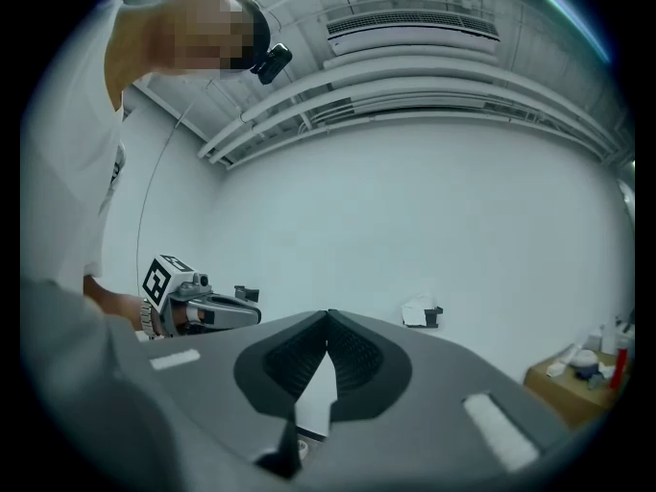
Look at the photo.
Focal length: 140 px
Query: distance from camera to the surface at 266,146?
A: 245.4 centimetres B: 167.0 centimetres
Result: B
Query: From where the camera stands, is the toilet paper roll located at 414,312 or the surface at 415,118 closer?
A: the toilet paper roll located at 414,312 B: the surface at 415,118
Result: A
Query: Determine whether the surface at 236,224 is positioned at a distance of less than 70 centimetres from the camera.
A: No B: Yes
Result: A
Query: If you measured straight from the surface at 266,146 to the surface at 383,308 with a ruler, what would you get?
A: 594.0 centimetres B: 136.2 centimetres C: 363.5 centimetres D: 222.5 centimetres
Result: D
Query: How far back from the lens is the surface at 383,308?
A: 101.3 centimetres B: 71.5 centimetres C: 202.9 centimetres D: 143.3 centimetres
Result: B
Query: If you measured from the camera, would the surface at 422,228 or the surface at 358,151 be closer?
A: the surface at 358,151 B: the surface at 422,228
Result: B
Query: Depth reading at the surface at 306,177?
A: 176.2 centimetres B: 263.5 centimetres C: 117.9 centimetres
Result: C
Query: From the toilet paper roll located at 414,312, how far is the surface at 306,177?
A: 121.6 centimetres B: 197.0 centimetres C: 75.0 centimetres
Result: A
